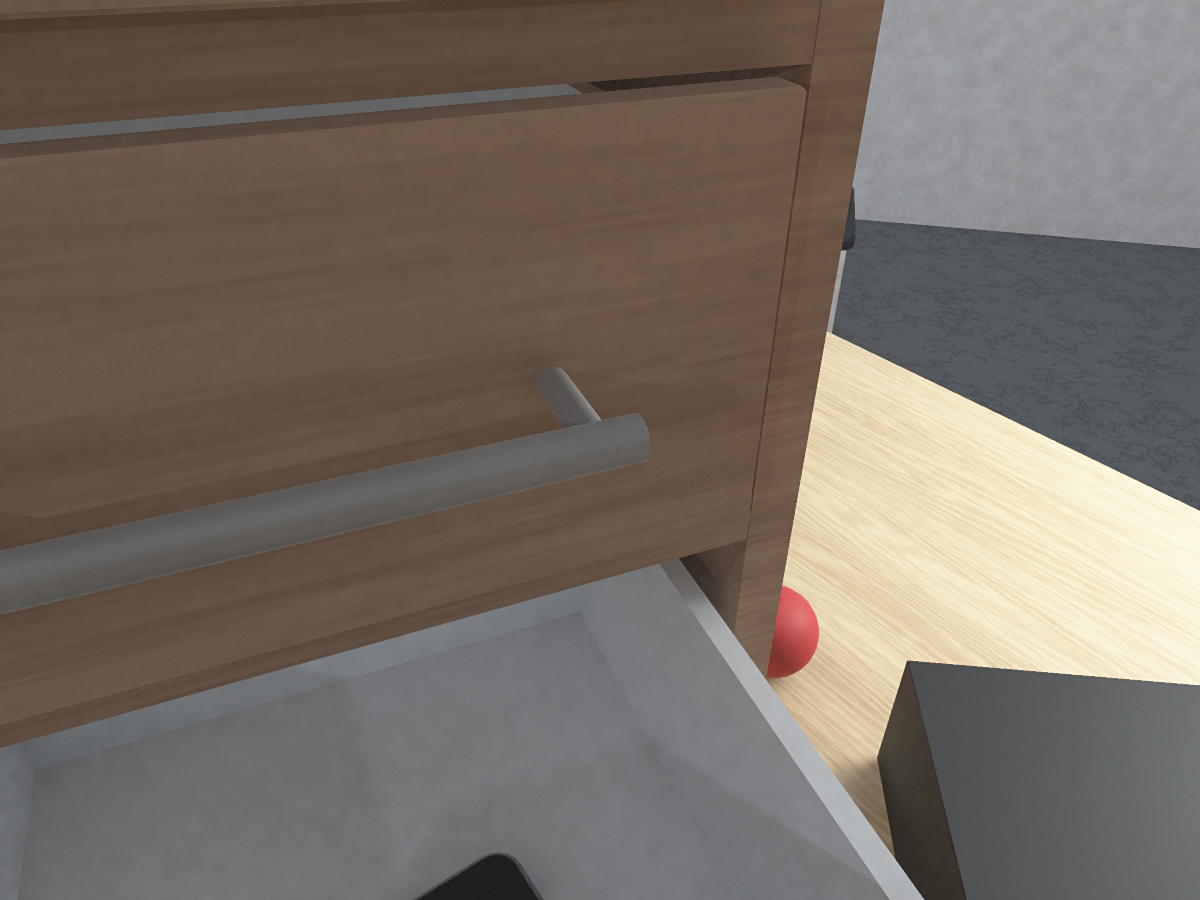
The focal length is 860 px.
Operator: Is the surface at (794, 53) more than 0.12 m from where the picture was taken? True or false?
Robot: True.
Operator: Camera-to-surface at (340, 655) range? Report lengths in meters. Answer in a sentence.
Robot: Along the camera's viewing axis, the surface at (340, 655) is 0.390 m out.
Operator: Tell me the distance from the camera to the surface at (999, 286). Report lengths in meters. Answer in a sentence.
Robot: The camera is separated from the surface at (999, 286) by 2.812 m.
Operator: Guess how far the surface at (948, 677) is from the lens. Report lengths in meters. Answer in a sentence.
Robot: The surface at (948, 677) has a depth from the camera of 0.497 m.
Operator: So how far is the surface at (1070, 751) from the surface at (342, 747)? Report lengths in meters. Answer in a sentence.
Robot: The estimated distance from the surface at (342, 747) to the surface at (1070, 751) is 0.371 m.
